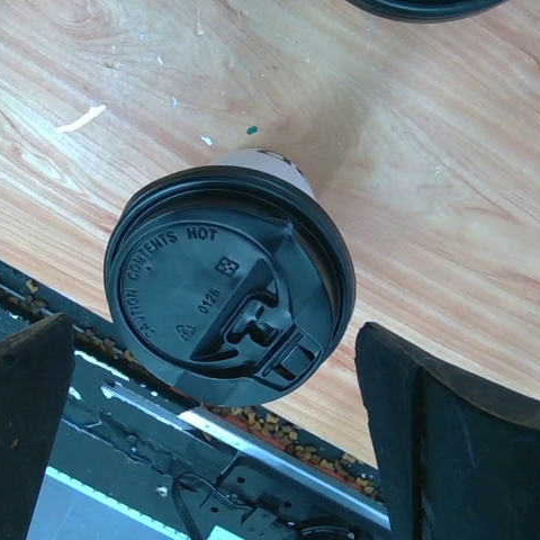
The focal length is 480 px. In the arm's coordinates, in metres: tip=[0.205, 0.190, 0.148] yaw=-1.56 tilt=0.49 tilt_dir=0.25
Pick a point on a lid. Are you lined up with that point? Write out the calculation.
Lid: at (228, 267)
Where the gripper would land: (220, 303)
Gap right in the image ≈ 0.003 m
Gap up in the image ≈ 0.014 m
Image right, in the arm's axes = (cos(yaw), sin(yaw)) = (cos(-1.56), sin(-1.56)) = (0.011, -1.000)
Image up, in the arm's axes = (-sin(yaw), cos(yaw)) = (1.000, 0.011)
Move = gap right × image right + gap up × image up = 0.003 × (0.011, -1.000) + 0.014 × (1.000, 0.011) = (0.014, -0.003) m
New position = tip + move = (0.205, 0.190) + (0.014, -0.003) = (0.219, 0.187) m
Distance to move = √(0.014² + (-0.003)²) = 0.014 m
Lined up (within 0.02 m)? 0.014 < 0.02, so yes
